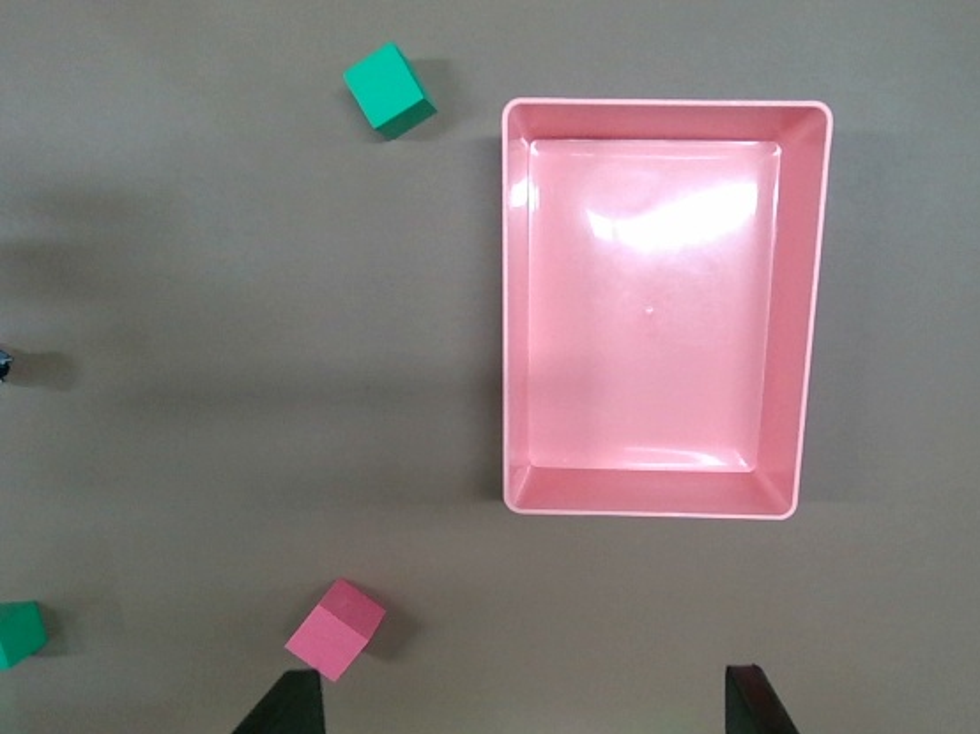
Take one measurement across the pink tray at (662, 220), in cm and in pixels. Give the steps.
Real span ~ 32.7 cm
Edges: (660, 514), (667, 102)
Apparent span = sqrt((667 - 660)**2 + (514 - 102)**2) = 412 px
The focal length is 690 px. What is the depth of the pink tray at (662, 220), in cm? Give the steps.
Depth = focal length * real span / apparent span = 690 * 32.7 / 412 = 54.8 cm
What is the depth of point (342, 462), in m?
0.671
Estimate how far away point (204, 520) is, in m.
0.692
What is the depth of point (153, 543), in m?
0.700
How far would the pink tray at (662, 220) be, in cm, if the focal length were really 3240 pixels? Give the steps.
Depth = focal length * real span / apparent span = 3240 * 32.7 / 412 = 257.2 cm
